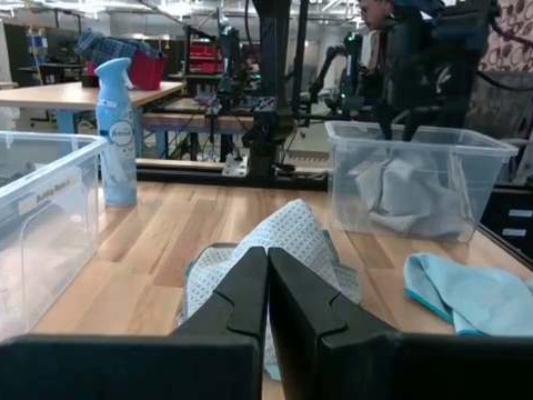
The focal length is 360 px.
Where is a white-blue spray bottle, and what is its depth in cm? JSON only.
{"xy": [114, 110], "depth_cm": 58.0}
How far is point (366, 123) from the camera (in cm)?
66.7
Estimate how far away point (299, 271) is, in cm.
8.5
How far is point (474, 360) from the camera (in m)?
0.035
